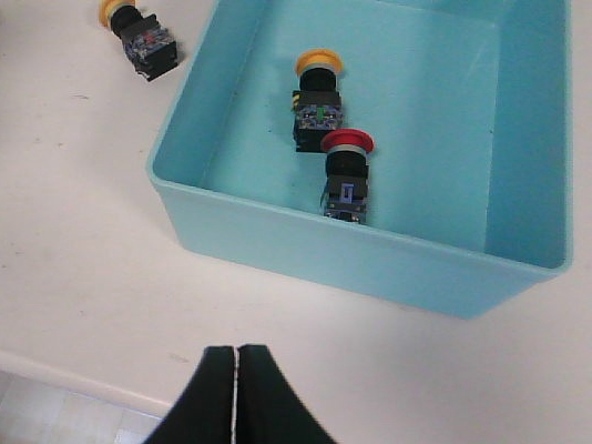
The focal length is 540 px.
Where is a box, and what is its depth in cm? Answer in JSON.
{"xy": [455, 83], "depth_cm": 47.1}
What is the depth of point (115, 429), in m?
1.02
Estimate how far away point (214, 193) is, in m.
0.31
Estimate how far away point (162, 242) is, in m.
0.41
